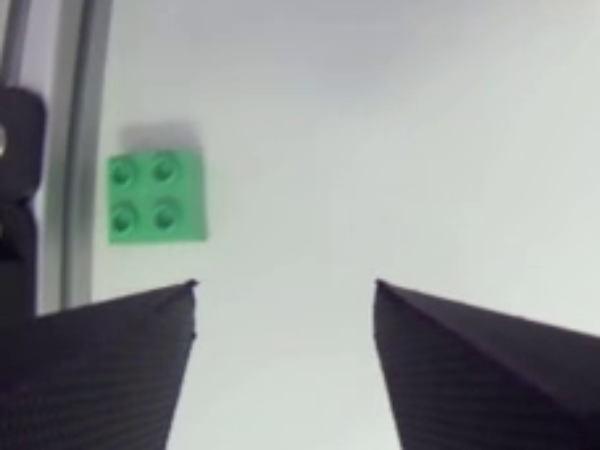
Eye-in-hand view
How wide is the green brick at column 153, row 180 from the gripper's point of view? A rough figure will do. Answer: 3 cm
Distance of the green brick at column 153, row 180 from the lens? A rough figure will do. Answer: 20 cm
